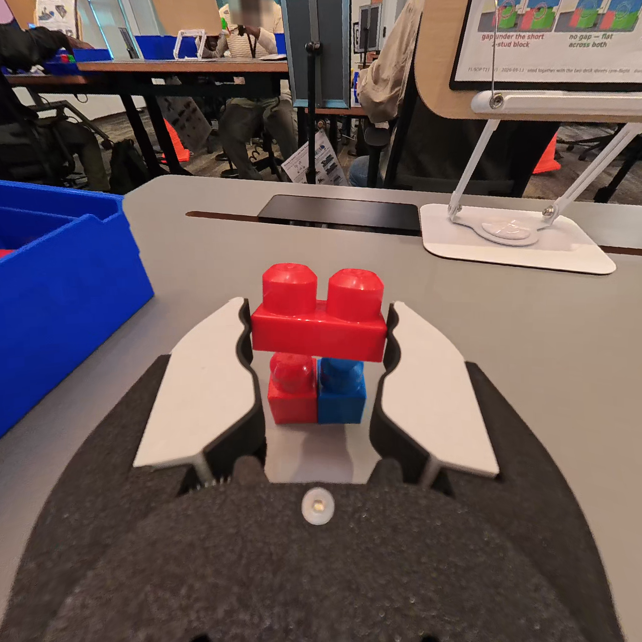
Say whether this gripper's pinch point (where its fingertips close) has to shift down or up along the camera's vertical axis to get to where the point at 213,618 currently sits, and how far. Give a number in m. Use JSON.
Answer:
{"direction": "down", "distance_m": 0.051}

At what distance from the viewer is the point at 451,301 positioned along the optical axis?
28.8 cm

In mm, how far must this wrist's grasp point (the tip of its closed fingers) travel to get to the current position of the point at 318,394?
64

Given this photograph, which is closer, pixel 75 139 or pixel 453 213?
pixel 453 213

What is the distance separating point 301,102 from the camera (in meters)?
0.982

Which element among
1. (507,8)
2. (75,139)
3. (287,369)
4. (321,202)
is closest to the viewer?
(287,369)

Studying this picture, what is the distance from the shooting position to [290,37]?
0.869m

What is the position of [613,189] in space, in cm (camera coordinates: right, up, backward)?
(98.1, 44.3, -90.4)

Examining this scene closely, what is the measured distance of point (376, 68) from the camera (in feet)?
3.322

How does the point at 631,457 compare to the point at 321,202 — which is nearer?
the point at 631,457

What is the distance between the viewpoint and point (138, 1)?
4.868m

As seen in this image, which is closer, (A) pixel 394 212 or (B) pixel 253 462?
(B) pixel 253 462

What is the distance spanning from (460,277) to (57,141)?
7.342ft

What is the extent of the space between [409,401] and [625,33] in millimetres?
384

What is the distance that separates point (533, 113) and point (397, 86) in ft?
3.337

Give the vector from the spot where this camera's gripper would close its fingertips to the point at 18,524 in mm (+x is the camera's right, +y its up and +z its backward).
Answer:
(-173, -126, -11)

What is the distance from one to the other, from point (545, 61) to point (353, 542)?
38.7cm

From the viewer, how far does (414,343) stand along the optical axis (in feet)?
0.318

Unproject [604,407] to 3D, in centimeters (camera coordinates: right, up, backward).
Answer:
(21.4, -6.5, -20.3)

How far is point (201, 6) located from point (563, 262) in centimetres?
202.5

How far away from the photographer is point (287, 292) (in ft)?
0.402

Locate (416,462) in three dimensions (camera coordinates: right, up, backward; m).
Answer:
(0.023, -0.034, -0.065)

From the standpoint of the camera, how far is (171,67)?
4.396 feet

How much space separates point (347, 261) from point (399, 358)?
266 mm

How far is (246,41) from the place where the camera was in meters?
1.680

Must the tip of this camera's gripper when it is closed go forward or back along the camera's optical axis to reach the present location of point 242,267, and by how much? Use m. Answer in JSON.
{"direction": "forward", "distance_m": 0.190}

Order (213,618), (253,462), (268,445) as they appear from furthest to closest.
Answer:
1. (268,445)
2. (253,462)
3. (213,618)
